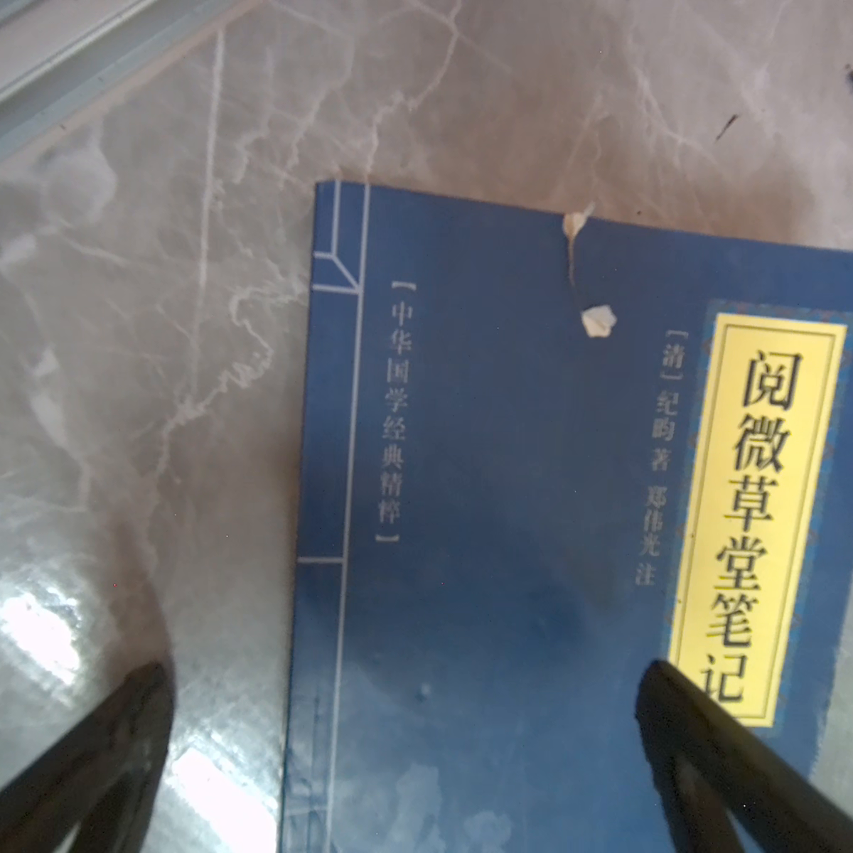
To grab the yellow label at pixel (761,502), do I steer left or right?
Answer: right
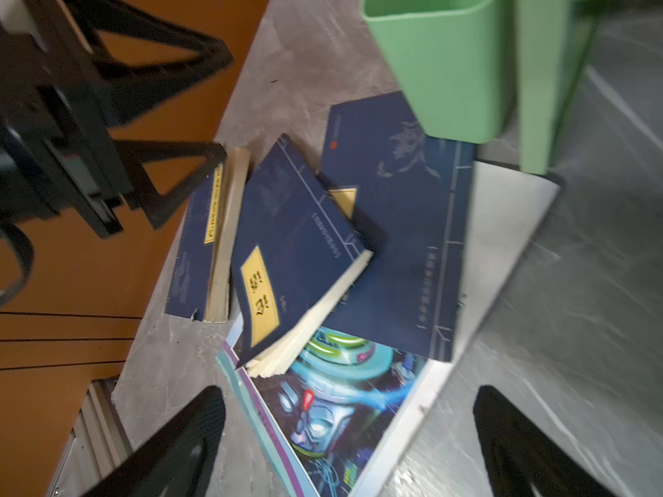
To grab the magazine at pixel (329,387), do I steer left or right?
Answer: left
